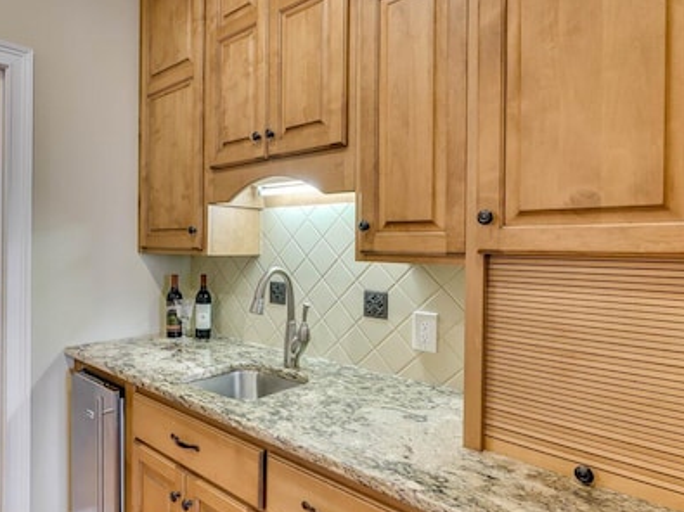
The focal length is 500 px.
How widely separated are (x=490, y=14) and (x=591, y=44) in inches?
8.4

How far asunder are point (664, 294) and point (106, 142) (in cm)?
202

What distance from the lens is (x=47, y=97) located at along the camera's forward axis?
6.10ft

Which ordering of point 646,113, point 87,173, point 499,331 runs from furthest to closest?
1. point 87,173
2. point 499,331
3. point 646,113

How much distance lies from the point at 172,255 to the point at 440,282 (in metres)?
1.28

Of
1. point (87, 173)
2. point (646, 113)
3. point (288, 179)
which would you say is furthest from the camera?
point (87, 173)

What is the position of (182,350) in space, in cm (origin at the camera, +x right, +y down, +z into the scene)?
(-67, 39, 199)

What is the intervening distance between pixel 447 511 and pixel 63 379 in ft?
5.58

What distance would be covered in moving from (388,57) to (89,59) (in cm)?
140

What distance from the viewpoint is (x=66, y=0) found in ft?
6.27

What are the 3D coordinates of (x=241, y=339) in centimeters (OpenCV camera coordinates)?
(-47, 38, 223)

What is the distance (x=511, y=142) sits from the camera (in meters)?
1.08

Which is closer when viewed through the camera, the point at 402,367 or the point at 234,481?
the point at 234,481

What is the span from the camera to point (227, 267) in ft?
7.53

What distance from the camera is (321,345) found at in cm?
194

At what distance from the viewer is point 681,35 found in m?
0.92

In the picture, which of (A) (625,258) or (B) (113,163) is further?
(B) (113,163)

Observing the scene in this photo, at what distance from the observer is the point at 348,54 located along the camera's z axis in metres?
1.46

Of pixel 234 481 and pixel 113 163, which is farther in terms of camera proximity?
pixel 113 163

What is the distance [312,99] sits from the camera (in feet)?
5.05

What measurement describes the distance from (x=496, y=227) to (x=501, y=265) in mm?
87

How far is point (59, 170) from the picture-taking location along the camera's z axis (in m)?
1.90

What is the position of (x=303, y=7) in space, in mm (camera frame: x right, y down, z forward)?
(-130, -786, 1563)
